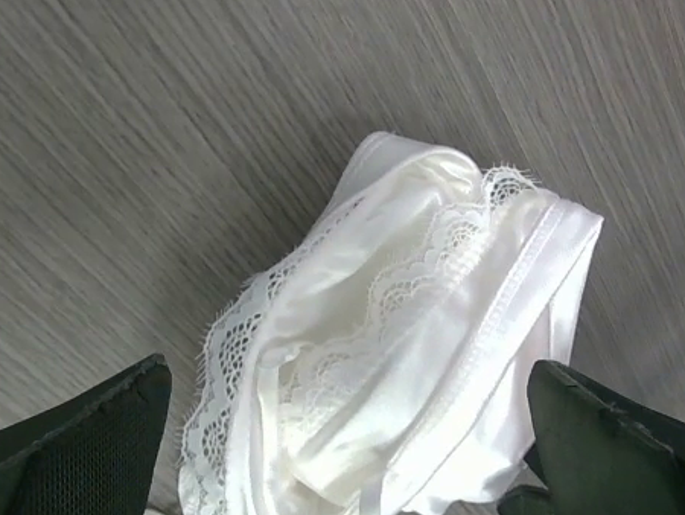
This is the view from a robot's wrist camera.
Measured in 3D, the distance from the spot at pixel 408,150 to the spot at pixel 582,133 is 11.4 cm.
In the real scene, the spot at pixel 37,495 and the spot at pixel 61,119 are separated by 13.3 cm, point to point.
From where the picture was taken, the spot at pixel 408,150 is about 18.5 cm away.
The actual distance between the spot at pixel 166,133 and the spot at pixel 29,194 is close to 4.6 cm.
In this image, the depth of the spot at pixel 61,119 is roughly 18.7 cm.
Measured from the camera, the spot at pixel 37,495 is 8.7 cm away.
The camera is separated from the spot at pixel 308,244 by 18.0 cm.
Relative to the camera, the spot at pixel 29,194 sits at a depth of 18.8 cm.
